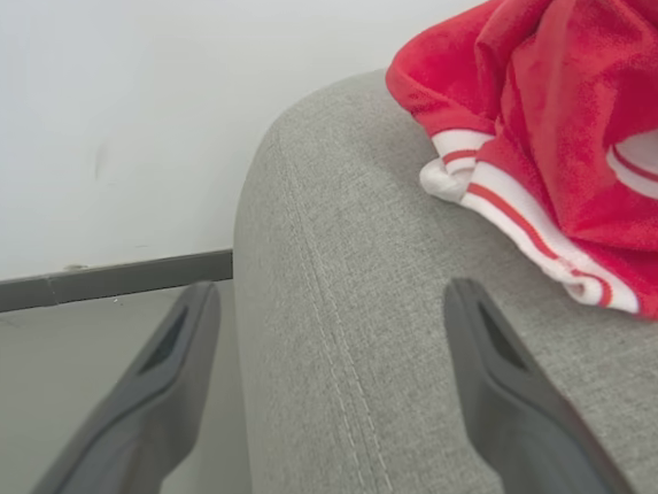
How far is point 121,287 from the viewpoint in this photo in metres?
0.73

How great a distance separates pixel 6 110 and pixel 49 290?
0.23 meters

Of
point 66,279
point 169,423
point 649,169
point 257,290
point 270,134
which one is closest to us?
point 169,423

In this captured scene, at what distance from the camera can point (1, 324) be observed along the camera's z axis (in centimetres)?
69.6

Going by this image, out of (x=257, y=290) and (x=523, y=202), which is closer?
(x=523, y=202)

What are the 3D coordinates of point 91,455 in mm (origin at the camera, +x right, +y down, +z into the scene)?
(-31, 27, 70)

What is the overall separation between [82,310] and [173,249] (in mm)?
146

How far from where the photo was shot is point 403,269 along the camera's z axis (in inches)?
8.11

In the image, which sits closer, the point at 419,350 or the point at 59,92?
the point at 419,350

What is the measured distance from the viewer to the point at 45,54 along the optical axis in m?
0.56

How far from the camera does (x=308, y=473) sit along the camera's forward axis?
0.609 ft

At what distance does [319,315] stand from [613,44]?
4.97 inches

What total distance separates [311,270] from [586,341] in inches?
4.39

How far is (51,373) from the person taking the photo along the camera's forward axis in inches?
24.83

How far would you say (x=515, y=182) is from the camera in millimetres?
180

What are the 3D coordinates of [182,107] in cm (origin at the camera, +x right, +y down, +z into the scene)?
(-15.5, -14.6, 61.8)

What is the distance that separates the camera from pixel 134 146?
0.63 m

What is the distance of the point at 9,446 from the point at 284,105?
1.524 ft

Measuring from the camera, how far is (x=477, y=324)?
0.10 meters

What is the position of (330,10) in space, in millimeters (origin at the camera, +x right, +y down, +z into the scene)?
(1, -230, 594)

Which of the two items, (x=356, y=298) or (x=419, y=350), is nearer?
(x=419, y=350)

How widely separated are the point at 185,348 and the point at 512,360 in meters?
0.05

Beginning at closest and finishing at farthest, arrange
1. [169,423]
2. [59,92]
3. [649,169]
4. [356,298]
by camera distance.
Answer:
[169,423] < [649,169] < [356,298] < [59,92]
